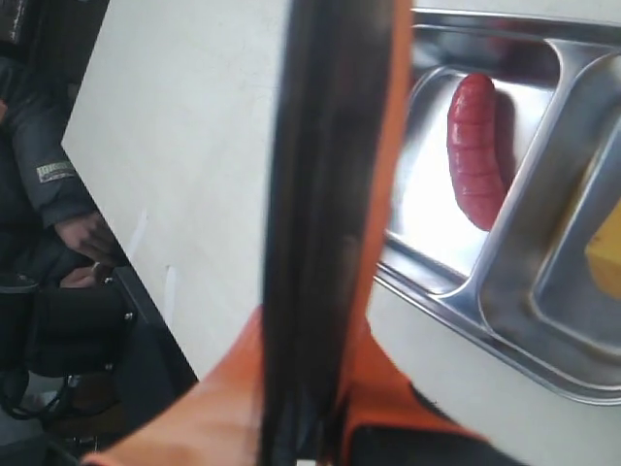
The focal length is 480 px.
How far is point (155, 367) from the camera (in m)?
0.54
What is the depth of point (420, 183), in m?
0.33
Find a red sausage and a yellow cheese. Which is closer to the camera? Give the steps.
Red sausage: pixel (475, 172), depth ≈ 27.5 cm
Yellow cheese: pixel (604, 245), depth ≈ 21.1 cm
Depths: 21.1 < 27.5
Closer: yellow cheese
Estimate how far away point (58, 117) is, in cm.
91.2
